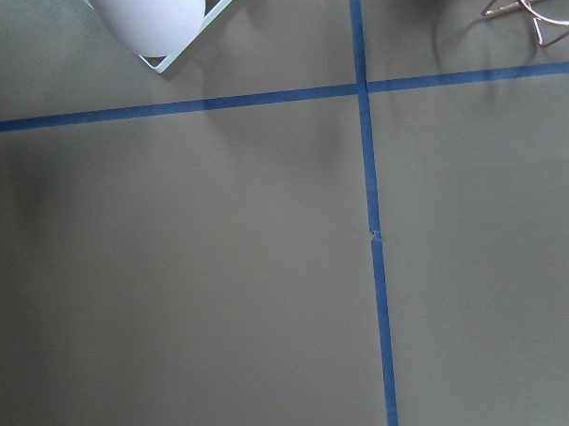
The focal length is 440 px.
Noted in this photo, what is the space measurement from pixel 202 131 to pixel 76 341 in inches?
9.11

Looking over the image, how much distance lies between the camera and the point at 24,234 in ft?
1.35

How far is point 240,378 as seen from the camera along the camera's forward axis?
0.41 meters

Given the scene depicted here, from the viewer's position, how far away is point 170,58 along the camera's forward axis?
1.283 ft

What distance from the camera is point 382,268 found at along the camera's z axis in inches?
15.86

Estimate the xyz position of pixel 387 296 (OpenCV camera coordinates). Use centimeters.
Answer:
(9.5, 7.7, 40.3)

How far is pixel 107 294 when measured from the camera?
16.14 inches

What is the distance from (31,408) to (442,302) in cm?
40.1

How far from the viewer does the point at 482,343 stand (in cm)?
40.3

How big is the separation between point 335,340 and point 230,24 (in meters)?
0.31

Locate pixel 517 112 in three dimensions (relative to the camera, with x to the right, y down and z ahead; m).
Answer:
(0.210, -0.091, 0.395)

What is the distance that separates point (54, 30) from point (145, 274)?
240 mm

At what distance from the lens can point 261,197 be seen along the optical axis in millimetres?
404

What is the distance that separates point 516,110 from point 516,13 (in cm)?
8.6

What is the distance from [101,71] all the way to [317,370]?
342 mm

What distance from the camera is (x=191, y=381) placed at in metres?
0.41

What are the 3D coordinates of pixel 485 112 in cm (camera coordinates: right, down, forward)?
(18.1, -9.1, 39.6)

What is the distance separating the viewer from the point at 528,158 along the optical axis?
39.6 cm
